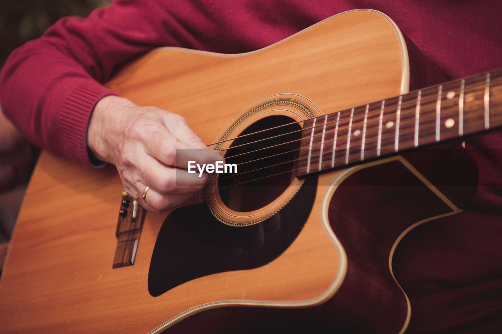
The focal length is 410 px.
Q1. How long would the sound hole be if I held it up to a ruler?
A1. About 10.8 cm

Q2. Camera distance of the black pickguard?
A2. About 37.5 cm

